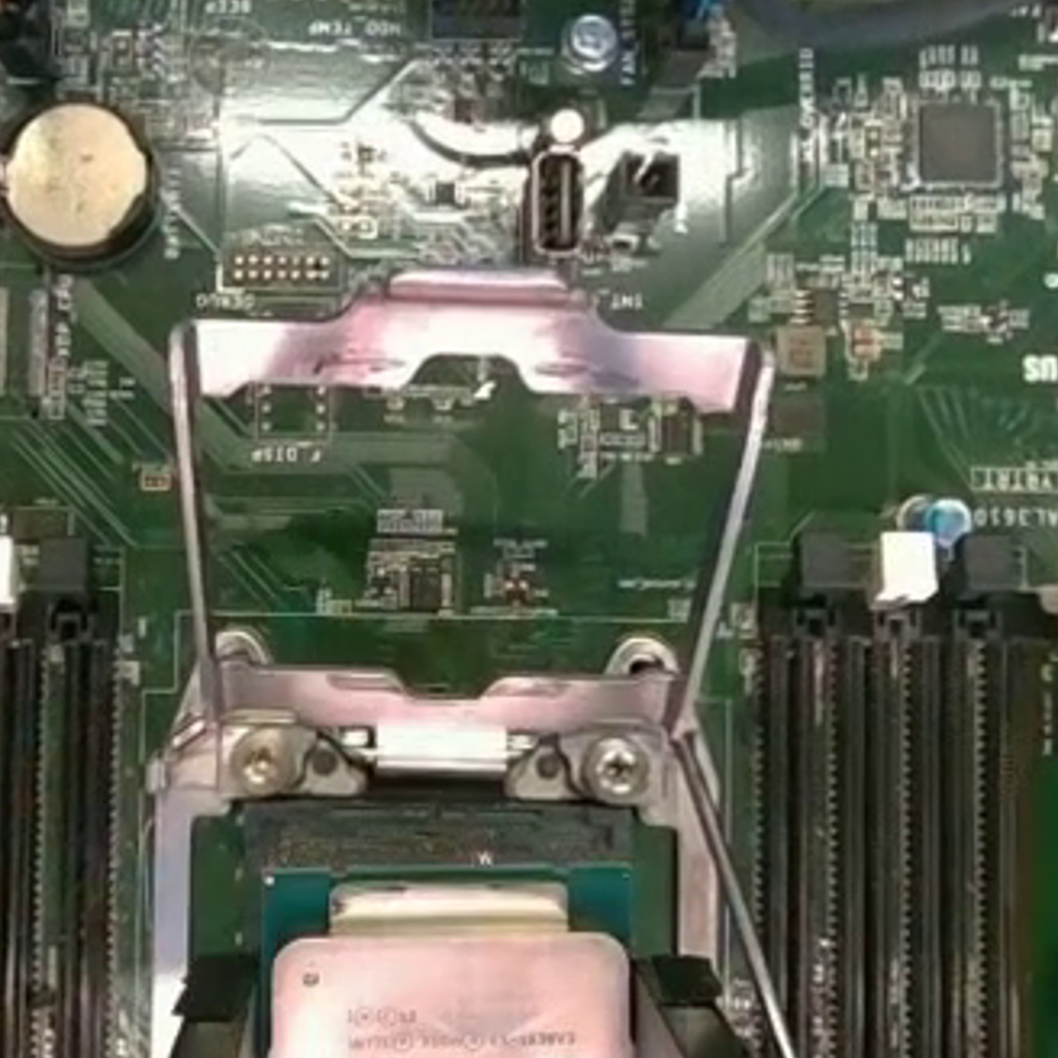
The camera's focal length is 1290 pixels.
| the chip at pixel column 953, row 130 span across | 0.011 m |
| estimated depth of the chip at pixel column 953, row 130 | 0.178 m |
